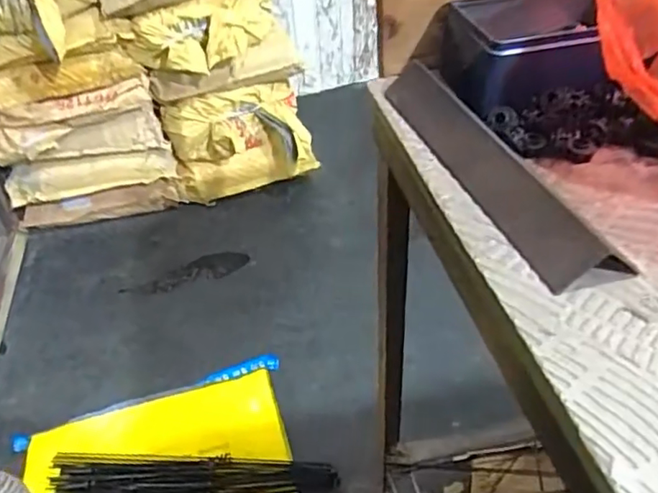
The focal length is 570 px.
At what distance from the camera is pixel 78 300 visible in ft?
4.874

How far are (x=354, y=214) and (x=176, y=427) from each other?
0.791m

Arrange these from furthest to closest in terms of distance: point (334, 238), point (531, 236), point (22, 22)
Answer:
point (334, 238) > point (22, 22) > point (531, 236)

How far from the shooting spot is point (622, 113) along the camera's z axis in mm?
417

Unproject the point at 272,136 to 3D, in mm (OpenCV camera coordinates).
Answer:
(-168, -324, 1676)

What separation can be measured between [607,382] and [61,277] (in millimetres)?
1558

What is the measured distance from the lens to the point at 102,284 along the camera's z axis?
151.6 cm

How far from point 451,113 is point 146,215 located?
4.837ft

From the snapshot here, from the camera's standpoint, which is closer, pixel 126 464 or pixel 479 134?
pixel 479 134

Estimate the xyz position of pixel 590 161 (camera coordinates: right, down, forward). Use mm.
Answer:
(177, -58, 405)

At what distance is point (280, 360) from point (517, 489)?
20.65 inches

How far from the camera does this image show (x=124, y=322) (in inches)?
55.30

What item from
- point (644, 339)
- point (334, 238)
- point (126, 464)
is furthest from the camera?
point (334, 238)

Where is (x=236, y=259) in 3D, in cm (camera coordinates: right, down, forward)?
(-26.1, 3.6, 161.1)

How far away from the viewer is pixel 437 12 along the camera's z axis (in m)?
0.482

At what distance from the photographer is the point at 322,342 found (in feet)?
4.170

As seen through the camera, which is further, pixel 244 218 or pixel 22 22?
pixel 244 218

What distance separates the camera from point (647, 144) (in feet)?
1.345

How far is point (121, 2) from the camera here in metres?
1.311

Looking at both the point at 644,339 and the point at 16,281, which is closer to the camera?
the point at 644,339

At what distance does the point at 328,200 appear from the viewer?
5.722 ft

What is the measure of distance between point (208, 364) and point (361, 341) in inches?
13.60

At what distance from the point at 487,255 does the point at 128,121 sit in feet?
4.773
